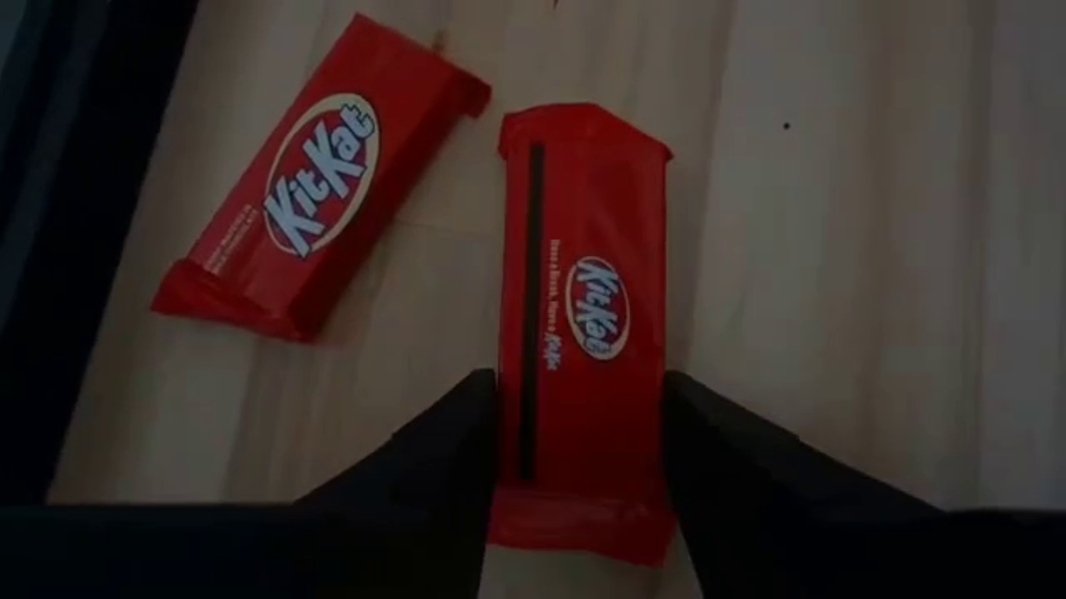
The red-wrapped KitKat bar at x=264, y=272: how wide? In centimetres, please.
2.8 cm
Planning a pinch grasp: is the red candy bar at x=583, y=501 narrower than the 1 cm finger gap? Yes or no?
no
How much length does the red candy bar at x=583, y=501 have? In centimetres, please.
7.8 cm
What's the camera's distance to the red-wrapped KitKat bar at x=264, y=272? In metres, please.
0.099 m
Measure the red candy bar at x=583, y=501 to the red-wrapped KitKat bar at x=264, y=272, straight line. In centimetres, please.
7.1 cm
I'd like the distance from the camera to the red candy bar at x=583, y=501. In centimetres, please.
8.9 cm
